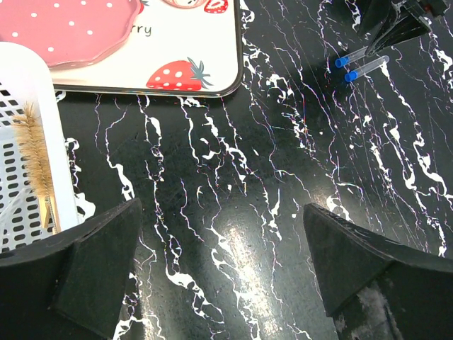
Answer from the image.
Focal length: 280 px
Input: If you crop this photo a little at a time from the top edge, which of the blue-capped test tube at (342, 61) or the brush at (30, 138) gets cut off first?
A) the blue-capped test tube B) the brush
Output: A
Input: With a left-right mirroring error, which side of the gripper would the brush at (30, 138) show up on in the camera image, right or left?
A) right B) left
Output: A
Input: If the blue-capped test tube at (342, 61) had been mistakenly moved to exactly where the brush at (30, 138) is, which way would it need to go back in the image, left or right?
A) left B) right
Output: B
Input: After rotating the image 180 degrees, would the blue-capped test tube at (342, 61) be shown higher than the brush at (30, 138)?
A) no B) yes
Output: A
